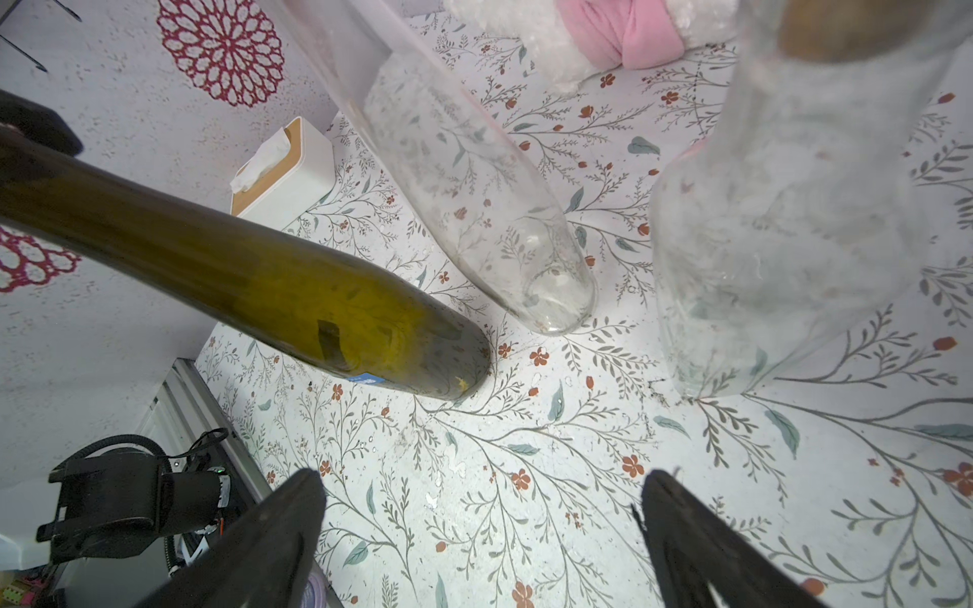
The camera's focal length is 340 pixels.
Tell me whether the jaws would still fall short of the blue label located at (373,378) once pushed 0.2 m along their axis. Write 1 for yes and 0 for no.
0
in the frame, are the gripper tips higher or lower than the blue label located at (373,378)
lower
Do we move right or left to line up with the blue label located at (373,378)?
left
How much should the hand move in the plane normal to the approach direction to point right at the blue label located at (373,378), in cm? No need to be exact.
7 cm to the left, 5 cm down
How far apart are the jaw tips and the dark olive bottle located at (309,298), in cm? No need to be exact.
roughly 13 cm
